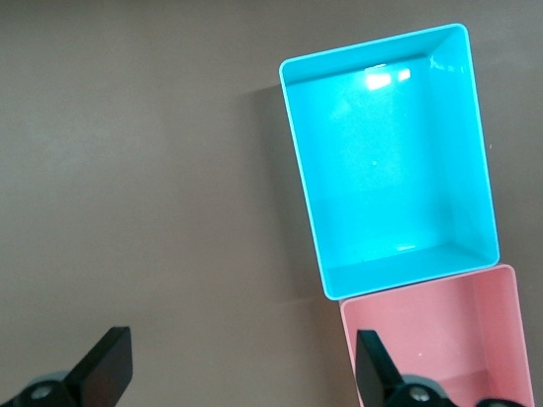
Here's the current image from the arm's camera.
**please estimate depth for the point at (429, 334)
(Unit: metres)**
0.628 m

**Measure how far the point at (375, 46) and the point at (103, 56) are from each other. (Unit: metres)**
0.397 m

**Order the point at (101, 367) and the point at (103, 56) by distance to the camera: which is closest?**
the point at (101, 367)

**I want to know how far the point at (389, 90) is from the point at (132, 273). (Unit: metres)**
0.494 m

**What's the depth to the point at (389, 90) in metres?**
0.578 m

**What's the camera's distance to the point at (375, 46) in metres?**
0.486 m

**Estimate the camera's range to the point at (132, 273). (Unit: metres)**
0.613 m

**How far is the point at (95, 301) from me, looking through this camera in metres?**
0.619 m

